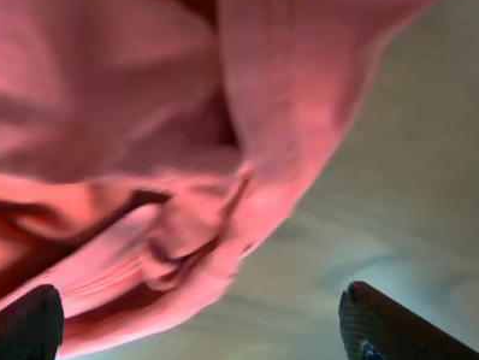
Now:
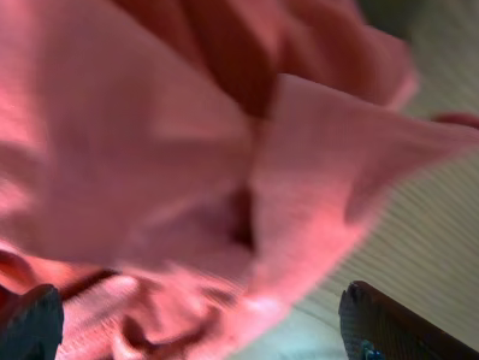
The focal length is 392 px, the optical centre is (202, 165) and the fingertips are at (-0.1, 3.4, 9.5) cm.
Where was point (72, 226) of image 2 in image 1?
[65, 155]
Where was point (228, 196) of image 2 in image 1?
[204, 102]
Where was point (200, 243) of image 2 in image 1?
[186, 149]
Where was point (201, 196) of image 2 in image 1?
[178, 106]
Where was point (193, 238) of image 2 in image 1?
[179, 146]
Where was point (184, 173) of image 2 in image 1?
[158, 89]
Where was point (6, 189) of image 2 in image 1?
[0, 133]
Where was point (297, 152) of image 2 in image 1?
[255, 40]
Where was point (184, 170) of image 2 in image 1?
[158, 86]
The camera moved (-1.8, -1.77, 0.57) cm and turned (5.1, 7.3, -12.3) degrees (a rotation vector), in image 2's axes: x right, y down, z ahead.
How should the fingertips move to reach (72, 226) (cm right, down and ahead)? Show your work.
Match in image 1: (65, 155)
Lens distortion: small
With the camera's turn undone = (65, 155) rotated by (-5.1, -7.3, 12.3) degrees = (9, 154)
Parallax in y = 154 − 226 = -72 px
Pixels from centre = 154 − 165 = -11 px
Depth = (focal length × move down − pixels from centre × move ahead) / parallax = (392 × (-1.77) − (-11) × 0.57) / (-72) = (-693.84 − (-6.27)) / (-72) = -687.57 / (-72) = 9.5 cm
Right of the camera = (x − centre x) × depth / focal length = (72 − 202) × 9.5 / 392 = -3.2 cm
Down from the camera = (y − centre y) × depth / focal length = (226 − 165) × 9.5 / 392 = 1.5 cm
Offset = (right, down, depth) − fingertips = (-3.2, 1.5, 9.5) − (-0.1, 3.4, 9.5) = (-3.1, -1.9, 0.0) cm
Between the fingers? maybe
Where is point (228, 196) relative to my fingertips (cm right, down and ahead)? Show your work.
Match in image 1: (204, 102)
Lens distortion: small
With the camera's turn undone = (204, 102) rotated by (-5.1, -7.3, 12.3) degrees = (164, 133)
Parallax in x = 164 − 228 = -64 px
Pixels from centre = 164 − 202 = -38 px
Depth = (focal length × move right − pixels from centre × move ahead) / parallax = (392 × (-1.8) − (-38) × 0.57) / (-64) = (-705.6 − (-21.66)) / (-64) = -683.94 / (-64) = 10.7 cm
Right of the camera = (x − centre x) × depth / focal length = (228 − 202) × 10.7 / 392 = 0.7 cm
Down from the camera = (y − centre y) × depth / focal length = (196 − 165) × 10.7 / 392 = 0.8 cm
Offset = (right, down, depth) − fingertips = (0.7, 0.8, 10.7) − (-0.1, 3.4, 9.5) = (0.8, -2.6, 1.2) cm
Between the fingers? no
